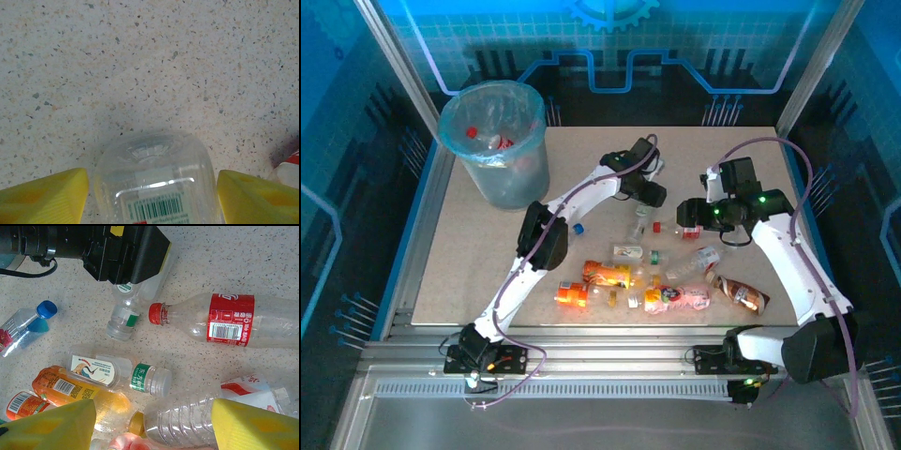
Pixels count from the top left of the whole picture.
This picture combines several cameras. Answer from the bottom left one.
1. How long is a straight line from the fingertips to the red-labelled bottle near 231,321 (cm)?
14.6 cm
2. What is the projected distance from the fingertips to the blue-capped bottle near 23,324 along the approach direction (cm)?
24.4 cm
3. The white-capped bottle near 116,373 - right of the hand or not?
no
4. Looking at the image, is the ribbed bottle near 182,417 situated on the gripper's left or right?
right
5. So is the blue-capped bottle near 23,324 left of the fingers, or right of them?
left
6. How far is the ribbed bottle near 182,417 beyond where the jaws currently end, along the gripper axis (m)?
0.096 m
